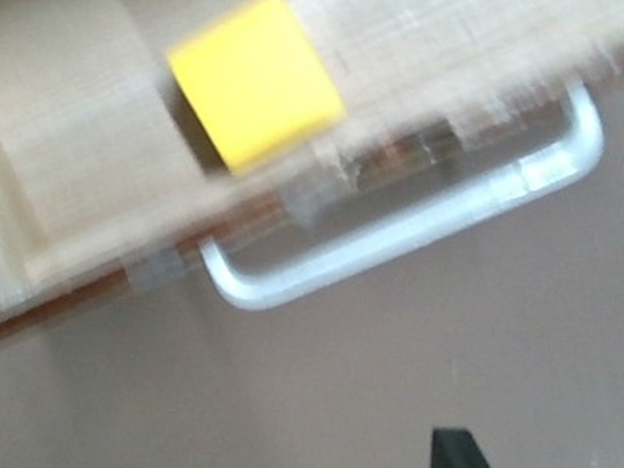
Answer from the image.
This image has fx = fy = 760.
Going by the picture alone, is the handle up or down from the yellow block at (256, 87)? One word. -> Down.
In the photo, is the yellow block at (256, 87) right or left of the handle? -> Left.
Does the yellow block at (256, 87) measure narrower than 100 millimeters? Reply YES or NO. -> YES.
